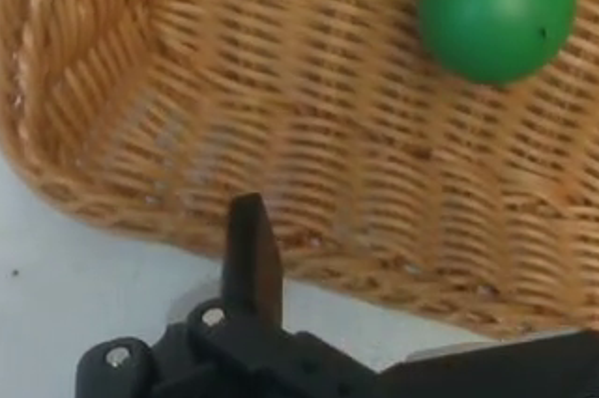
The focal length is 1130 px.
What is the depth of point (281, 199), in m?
0.341
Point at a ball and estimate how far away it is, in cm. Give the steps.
Position in the image: (496, 2)
Edges: (418, 0), (575, 0)
Apparent size = 575 - 418 = 157 px
True size ≈ 4.2 cm
Distance from the camera = focal length · true size / apparent size = 1130 · 4.2 / 157 = 30.2 cm
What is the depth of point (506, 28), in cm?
29.8
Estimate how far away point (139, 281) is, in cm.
41.1
